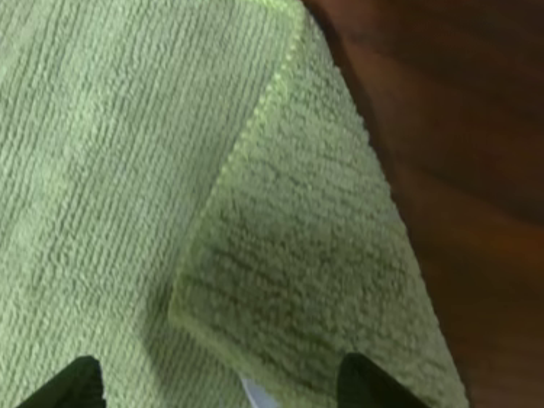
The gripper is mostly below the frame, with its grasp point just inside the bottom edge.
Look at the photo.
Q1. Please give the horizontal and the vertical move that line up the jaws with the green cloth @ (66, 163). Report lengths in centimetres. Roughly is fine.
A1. 4 left; 3 up

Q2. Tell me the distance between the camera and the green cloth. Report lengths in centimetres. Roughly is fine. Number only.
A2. 12

